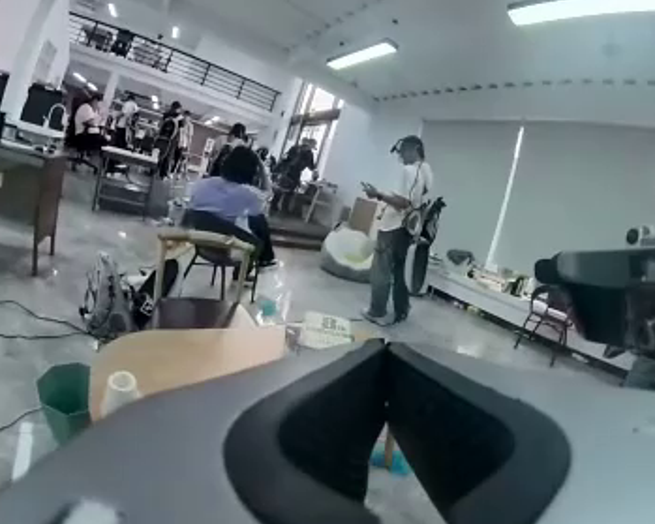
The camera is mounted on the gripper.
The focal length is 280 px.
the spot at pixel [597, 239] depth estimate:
2.18 meters
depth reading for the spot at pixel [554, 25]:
1.34 meters
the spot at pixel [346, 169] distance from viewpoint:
5.43 meters
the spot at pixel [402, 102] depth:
4.23 meters
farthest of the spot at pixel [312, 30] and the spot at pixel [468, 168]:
the spot at pixel [468, 168]
